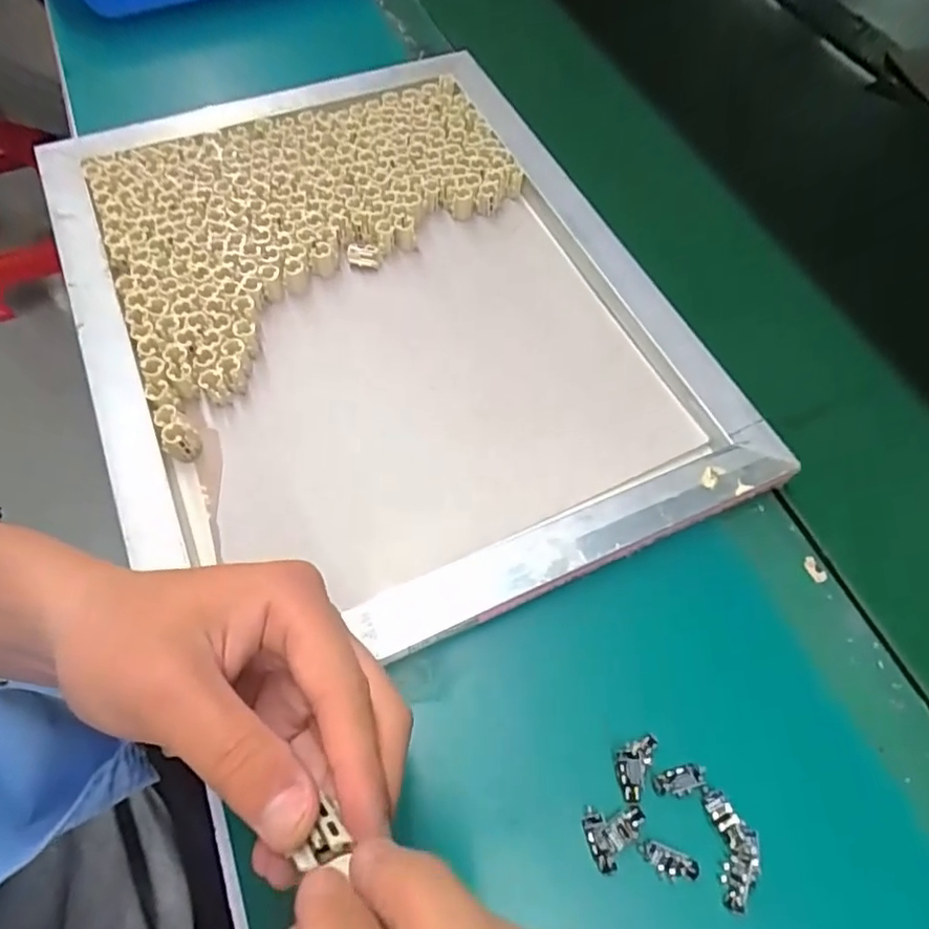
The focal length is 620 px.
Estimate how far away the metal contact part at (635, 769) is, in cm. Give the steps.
Endpoints: (647, 734), (630, 804)
Actual span: about 3.5 cm
Apparent span = sqrt((647 - 630)^2 + (804 - 734)^2) = 72 px
Depth = focal length * actual span / apparent span = 620 * 3.5 / 72 = 30.1 cm
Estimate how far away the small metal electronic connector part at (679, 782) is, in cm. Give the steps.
Endpoints: (653, 787), (705, 774)
Actual span: about 2.6 cm
Apparent span = sqrt((705 - 653)^2 + (787 - 774)^2) = 54 px
Depth = focal length * actual span / apparent span = 620 * 2.6 / 54 = 29.9 cm
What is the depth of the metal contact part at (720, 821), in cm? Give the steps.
Endpoints: (705, 789), (737, 837)
Actual span: about 2.7 cm
Apparent span = sqrt((737 - 705)^2 + (837 - 789)^2) = 58 px
Depth = focal length * actual span / apparent span = 620 * 2.7 / 58 = 28.9 cm
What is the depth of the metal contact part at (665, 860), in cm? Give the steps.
Endpoints: (638, 847), (699, 875)
Actual span: about 3.1 cm
Apparent span = sqrt((699 - 638)^2 + (875 - 847)^2) = 67 px
Depth = focal length * actual span / apparent span = 620 * 3.1 / 67 = 28.7 cm
